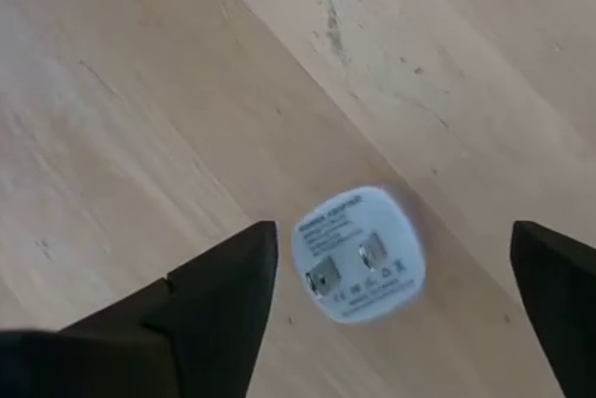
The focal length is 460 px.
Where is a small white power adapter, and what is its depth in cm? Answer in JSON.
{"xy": [354, 238], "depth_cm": 10.9}
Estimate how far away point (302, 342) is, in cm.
14.8
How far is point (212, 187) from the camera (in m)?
0.15
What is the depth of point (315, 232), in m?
0.11
